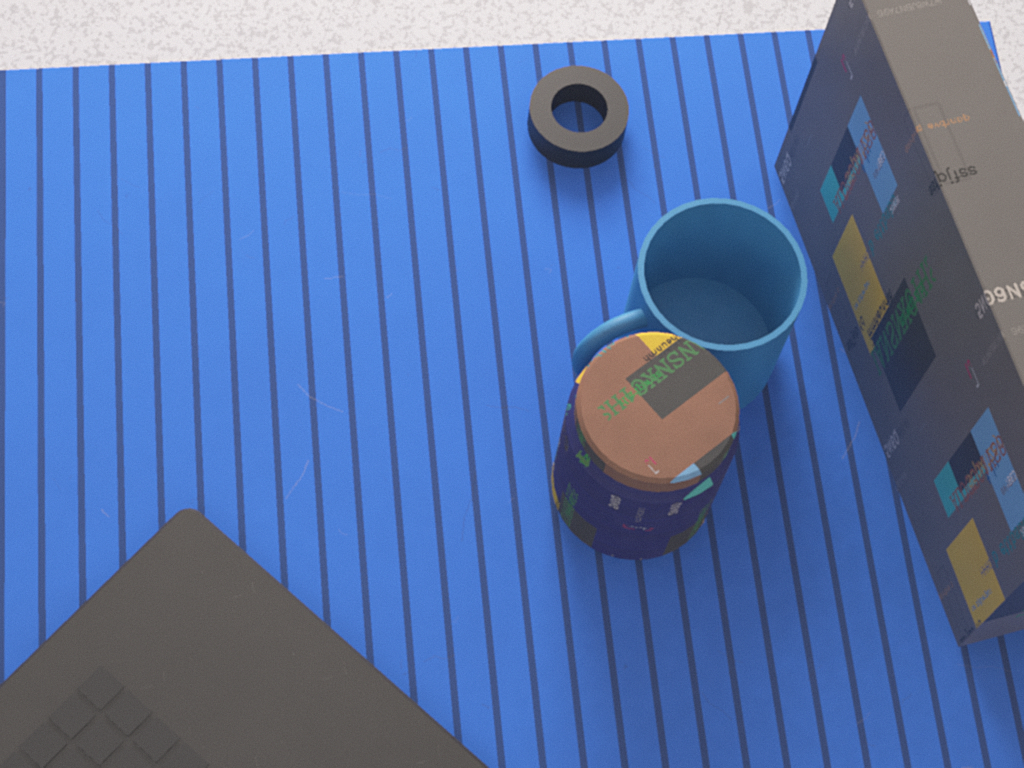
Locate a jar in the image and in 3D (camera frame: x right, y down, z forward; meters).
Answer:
(645, 445), at (0.062, 0.029, 0.905)

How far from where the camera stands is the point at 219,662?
0.951 m

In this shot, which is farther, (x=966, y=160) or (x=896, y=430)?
(x=896, y=430)

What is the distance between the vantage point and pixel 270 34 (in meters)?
1.886

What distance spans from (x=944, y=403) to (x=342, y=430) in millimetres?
309

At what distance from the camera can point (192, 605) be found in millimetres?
962

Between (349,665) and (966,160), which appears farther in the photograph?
(349,665)

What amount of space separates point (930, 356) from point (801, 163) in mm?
163

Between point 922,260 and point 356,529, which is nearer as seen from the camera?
point 922,260

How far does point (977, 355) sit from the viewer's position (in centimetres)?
88.2

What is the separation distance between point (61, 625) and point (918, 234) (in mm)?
457

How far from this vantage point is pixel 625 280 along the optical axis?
106.3 centimetres

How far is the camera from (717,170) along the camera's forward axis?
3.592 feet

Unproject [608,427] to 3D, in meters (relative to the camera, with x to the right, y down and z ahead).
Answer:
(0.045, 0.020, 0.908)

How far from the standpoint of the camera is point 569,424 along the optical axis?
3.043 feet

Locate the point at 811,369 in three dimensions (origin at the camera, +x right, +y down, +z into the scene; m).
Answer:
(0.162, -0.008, 1.049)

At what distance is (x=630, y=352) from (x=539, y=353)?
0.125 metres

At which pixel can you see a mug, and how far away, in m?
[714,289], 1.060 m

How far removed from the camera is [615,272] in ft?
3.493
